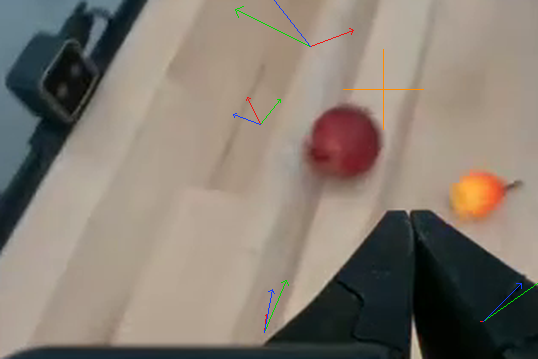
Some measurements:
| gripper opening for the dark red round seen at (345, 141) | 4.6 centimetres |
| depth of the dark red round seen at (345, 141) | 34.7 centimetres |
